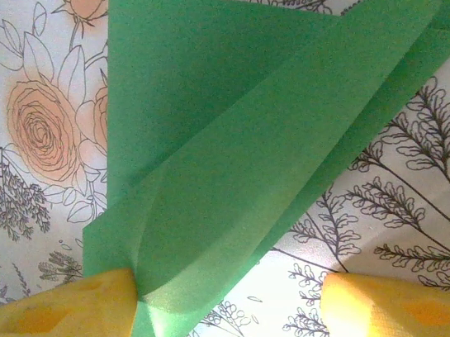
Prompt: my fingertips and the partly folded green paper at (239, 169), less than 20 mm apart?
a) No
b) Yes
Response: a)

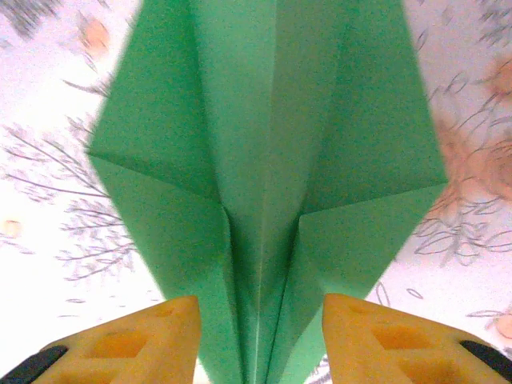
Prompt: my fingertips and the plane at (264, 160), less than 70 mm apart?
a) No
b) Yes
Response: b)

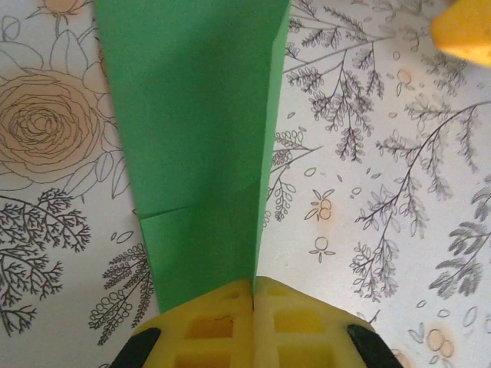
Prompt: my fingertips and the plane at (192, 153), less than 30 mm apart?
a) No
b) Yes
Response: a)

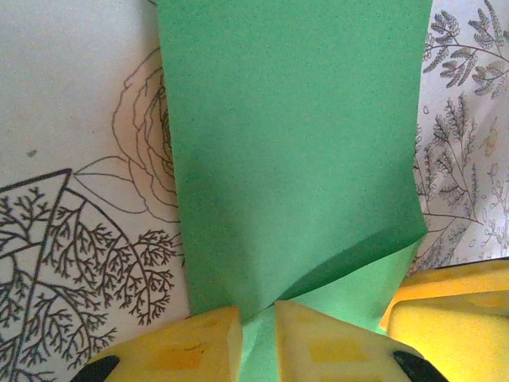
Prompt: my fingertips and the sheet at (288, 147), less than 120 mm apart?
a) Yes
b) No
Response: a)

